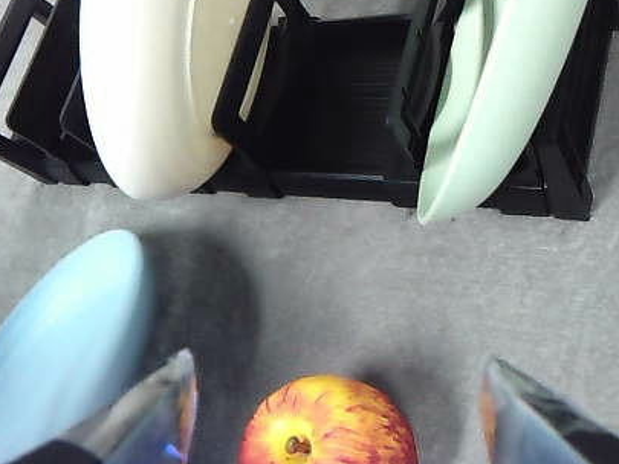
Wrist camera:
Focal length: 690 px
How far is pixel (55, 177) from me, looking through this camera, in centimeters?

51.8

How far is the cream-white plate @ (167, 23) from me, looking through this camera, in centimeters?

28.7

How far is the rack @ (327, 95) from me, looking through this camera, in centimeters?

42.2

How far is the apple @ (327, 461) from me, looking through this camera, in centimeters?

26.8

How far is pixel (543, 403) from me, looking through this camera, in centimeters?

10.9

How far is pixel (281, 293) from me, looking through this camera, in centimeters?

38.9

